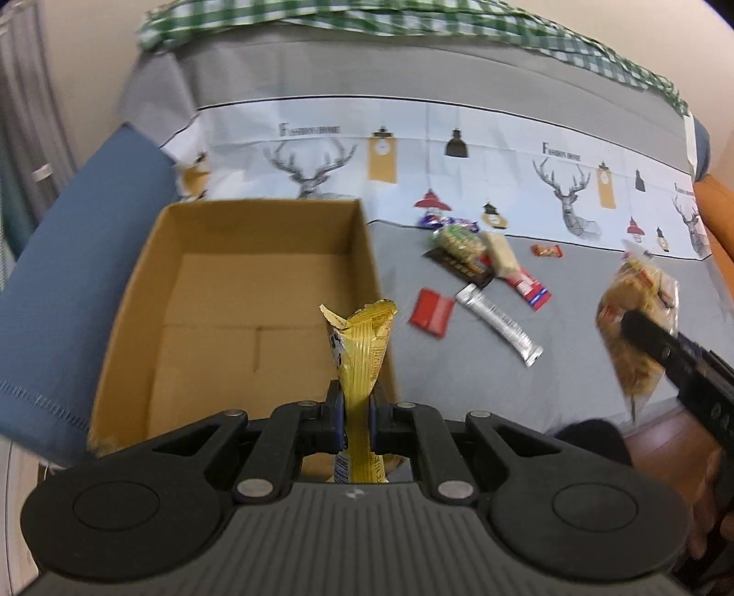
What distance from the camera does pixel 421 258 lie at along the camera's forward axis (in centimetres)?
57.0

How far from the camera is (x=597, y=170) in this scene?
0.683m

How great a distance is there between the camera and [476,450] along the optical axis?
8.3 cm

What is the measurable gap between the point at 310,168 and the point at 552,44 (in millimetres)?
671

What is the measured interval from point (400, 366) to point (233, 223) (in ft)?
0.999

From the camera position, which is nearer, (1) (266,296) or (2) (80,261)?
(2) (80,261)

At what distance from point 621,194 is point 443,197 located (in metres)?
0.554

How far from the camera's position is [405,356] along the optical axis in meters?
0.454

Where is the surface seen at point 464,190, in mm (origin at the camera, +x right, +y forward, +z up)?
(231, 681, 247)

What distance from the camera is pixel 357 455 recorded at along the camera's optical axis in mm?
115

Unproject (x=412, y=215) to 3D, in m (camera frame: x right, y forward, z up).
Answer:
(0.104, 0.632, 0.173)

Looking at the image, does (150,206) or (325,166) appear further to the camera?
(325,166)

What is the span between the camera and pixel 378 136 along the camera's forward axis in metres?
0.654

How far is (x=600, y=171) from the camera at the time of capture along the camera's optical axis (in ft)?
2.244

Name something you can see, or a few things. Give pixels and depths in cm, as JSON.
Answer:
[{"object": "empty cardboard box", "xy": [257, 294], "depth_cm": 46.1}, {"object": "yellow wrapper", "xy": [363, 349], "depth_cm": 12.9}]

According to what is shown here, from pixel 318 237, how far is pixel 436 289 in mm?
201

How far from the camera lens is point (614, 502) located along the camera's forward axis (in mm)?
44

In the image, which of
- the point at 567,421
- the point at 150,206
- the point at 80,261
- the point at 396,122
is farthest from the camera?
the point at 396,122
